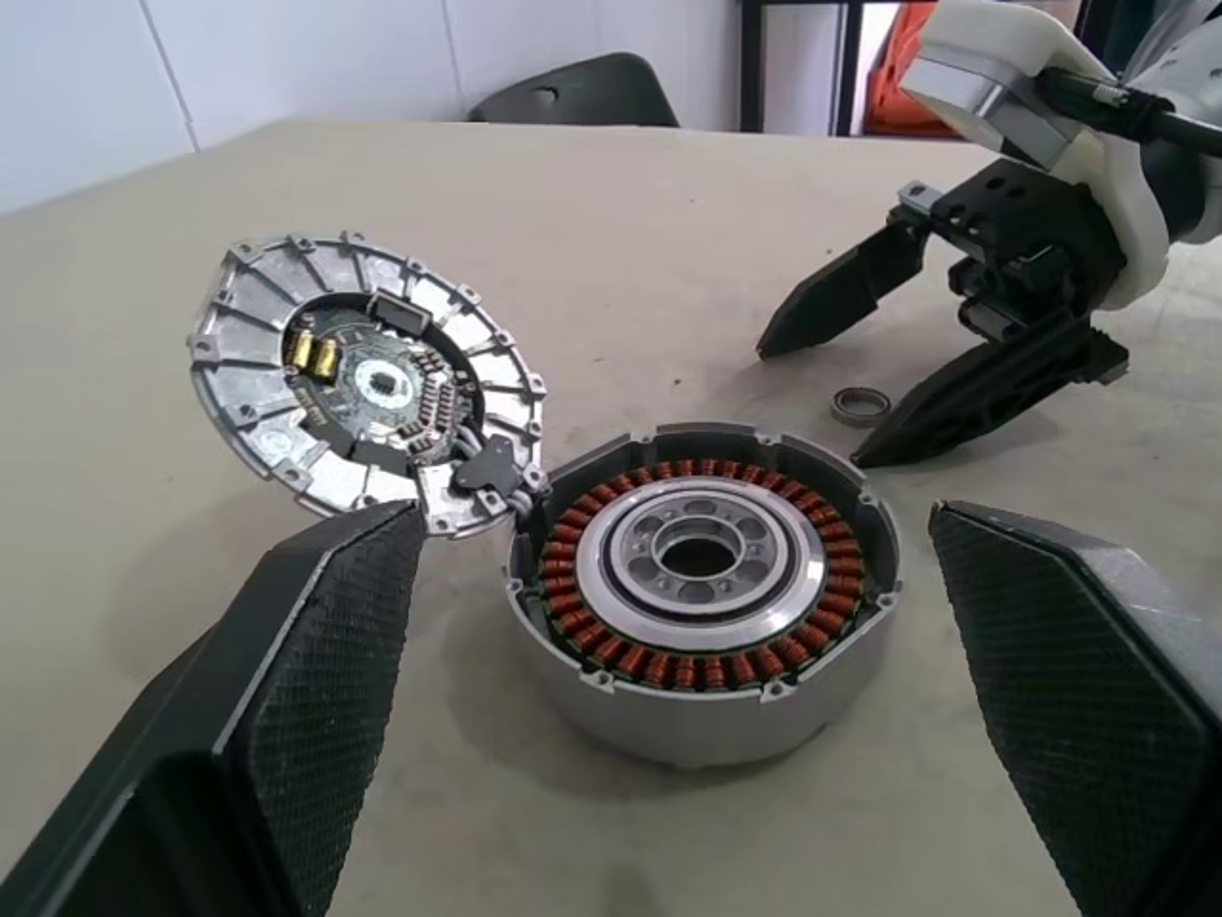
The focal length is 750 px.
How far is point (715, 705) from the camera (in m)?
0.146
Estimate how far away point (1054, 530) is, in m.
0.081
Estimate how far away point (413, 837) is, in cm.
15.5
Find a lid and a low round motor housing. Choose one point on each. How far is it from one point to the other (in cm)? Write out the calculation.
Lid: at (358, 377), depth: about 18.2 cm
Low round motor housing: at (707, 568), depth: about 18.1 cm
Difference across the image: about 9.7 cm
Depth difference = 18.2 - 18.1 = 0.1 cm
Total distance = sqrt(difference across the image^2 + depth difference^2) = sqrt(9.7^2 + 0.1^2) = 9.7 cm
